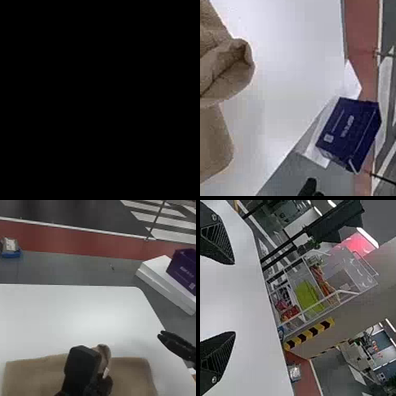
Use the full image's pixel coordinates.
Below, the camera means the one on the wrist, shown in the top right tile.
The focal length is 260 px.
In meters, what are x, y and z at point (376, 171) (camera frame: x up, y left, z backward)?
(-1.549, -1.608, -5.757)

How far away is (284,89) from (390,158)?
6637 millimetres

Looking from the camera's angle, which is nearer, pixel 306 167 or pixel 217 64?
pixel 217 64

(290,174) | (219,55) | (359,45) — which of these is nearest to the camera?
(219,55)

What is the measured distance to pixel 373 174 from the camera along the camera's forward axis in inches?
212.87

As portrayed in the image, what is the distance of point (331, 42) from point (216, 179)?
0.40 m

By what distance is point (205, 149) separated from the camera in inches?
14.04

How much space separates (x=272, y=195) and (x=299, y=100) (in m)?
2.19

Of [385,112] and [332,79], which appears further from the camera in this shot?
[385,112]

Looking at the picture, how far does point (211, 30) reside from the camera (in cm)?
32.2

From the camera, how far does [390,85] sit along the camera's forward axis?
15.533 feet

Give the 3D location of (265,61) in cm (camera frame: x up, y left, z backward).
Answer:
(6.3, 5.8, -45.6)

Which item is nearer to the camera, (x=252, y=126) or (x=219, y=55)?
(x=219, y=55)

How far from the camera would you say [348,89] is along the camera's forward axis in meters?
2.60

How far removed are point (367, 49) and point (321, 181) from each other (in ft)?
5.86

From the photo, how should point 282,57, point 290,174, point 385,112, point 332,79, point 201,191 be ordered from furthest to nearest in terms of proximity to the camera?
point 385,112 > point 290,174 > point 332,79 > point 282,57 > point 201,191

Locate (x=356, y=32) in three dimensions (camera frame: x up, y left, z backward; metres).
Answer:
(0.744, -0.656, -3.178)

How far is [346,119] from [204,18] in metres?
2.02

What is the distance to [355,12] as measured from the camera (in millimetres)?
3026

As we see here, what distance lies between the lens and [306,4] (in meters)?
0.51

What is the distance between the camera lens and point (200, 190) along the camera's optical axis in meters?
0.40

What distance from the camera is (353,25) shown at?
10.074 ft

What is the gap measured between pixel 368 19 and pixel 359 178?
2.91m
